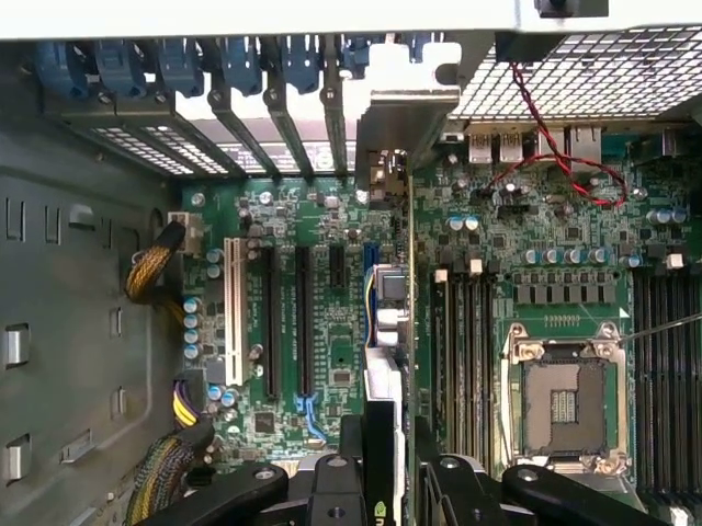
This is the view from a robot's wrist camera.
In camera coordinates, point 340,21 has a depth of 0.113 m.
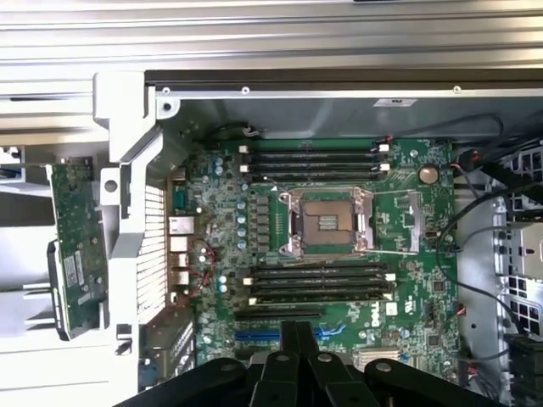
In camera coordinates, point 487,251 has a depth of 0.378 m.
